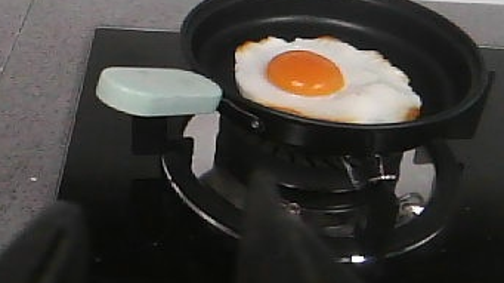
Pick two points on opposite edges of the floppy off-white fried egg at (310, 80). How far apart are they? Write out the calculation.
True size: about 9.5 cm
Opposite edges: (237, 80), (408, 80)
Apparent size = 408 - 237 = 171 px
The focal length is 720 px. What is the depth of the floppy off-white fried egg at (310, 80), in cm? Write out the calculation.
Depth = focal length * true size / apparent size = 720 * 9.5 / 171 = 40.0 cm
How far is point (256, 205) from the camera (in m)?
0.119
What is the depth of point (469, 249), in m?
0.391
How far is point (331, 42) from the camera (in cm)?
43.4
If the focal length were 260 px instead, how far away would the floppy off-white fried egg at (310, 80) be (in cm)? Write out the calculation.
Depth = focal length * true size / apparent size = 260 * 9.5 / 171 = 14.4 cm
